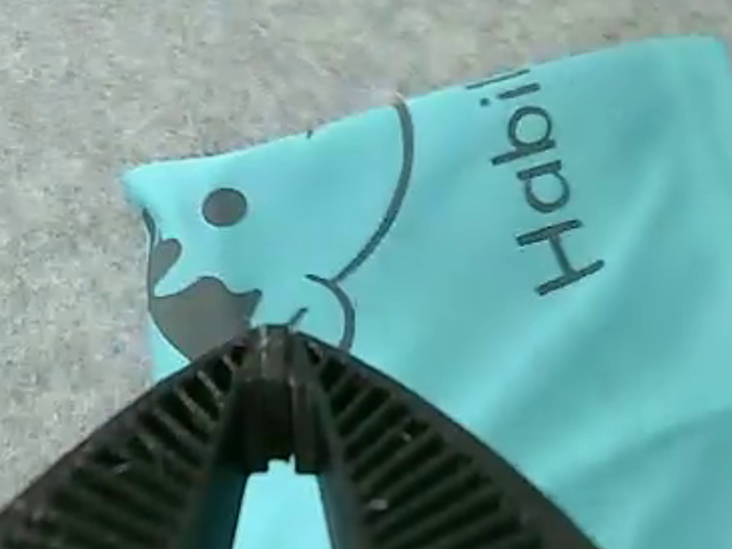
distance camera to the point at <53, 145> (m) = 0.249
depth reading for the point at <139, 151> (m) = 0.250
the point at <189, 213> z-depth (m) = 0.229
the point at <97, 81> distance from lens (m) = 0.256
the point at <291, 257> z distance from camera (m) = 0.228
